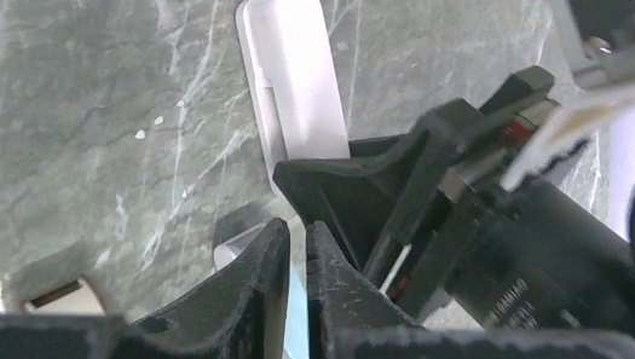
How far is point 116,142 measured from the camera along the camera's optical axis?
0.23 metres

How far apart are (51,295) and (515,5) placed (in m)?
0.40

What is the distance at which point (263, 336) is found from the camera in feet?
0.29

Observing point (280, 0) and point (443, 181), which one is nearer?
point (443, 181)

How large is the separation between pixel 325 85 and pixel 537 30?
11.70 inches

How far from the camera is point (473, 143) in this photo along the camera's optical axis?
15.9cm

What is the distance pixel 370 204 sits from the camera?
0.21m

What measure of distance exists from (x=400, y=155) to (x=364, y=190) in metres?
0.04

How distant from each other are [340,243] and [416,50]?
0.18m

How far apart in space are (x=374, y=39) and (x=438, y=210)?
0.17m

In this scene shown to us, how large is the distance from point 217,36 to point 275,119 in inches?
1.97

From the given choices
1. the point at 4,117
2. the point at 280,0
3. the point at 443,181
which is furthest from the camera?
the point at 280,0

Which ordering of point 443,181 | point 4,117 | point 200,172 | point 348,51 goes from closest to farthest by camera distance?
point 443,181, point 4,117, point 200,172, point 348,51

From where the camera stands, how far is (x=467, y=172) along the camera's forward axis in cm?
16.0

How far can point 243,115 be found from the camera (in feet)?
0.87

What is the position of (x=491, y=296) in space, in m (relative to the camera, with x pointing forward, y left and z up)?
(0.178, -0.059, -0.040)

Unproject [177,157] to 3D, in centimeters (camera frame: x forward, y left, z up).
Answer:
(24.4, 6.6, 1.0)

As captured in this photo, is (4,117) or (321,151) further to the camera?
(321,151)

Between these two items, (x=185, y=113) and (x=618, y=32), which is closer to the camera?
(x=618, y=32)

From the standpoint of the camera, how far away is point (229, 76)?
0.847 ft

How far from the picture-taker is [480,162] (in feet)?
0.54

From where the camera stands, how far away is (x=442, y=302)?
0.20 metres

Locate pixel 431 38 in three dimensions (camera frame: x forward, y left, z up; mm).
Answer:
(359, -79, 98)
